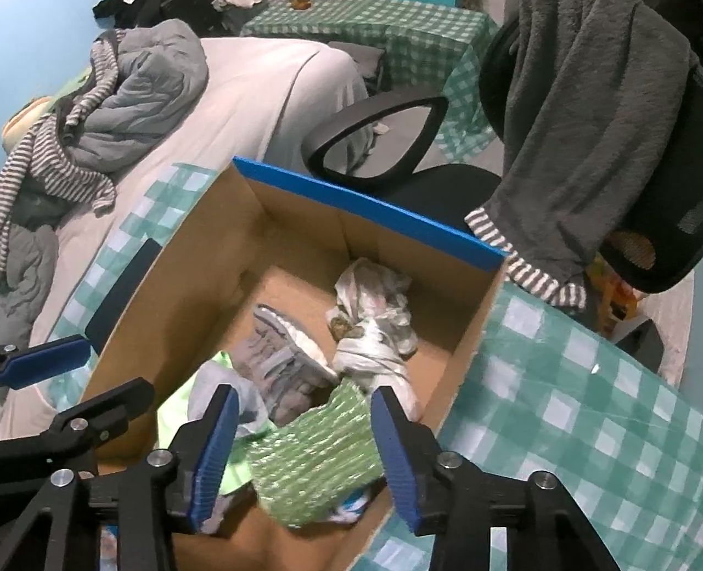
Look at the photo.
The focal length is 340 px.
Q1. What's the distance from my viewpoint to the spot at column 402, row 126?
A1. 1344mm

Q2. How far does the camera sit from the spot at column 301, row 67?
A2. 884mm

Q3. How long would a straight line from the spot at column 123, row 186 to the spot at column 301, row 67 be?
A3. 648mm

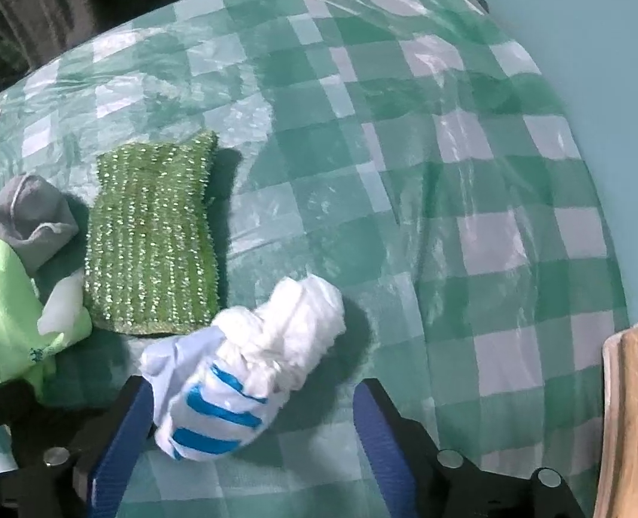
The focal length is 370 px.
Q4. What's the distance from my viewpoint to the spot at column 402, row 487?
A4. 72mm

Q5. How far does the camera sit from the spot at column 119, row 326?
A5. 166mm

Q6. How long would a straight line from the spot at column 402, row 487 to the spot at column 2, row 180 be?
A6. 299mm

